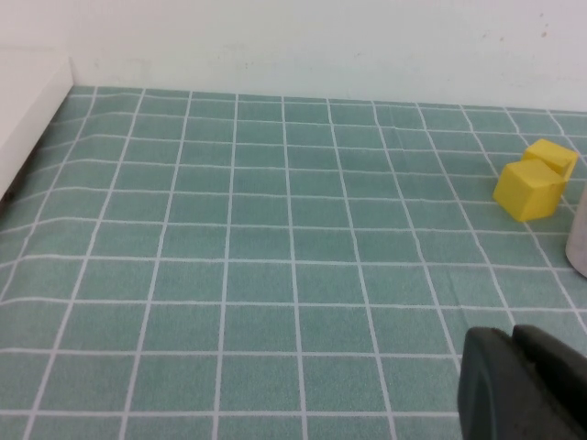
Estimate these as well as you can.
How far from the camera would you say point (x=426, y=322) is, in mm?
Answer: approximately 367 millimetres
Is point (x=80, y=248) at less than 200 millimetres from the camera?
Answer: no
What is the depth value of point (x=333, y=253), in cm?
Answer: approximately 41.3 centimetres
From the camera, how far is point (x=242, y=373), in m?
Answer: approximately 0.325 metres
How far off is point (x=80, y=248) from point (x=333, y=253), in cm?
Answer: approximately 18.1 centimetres
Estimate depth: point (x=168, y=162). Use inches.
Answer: approximately 19.3 inches
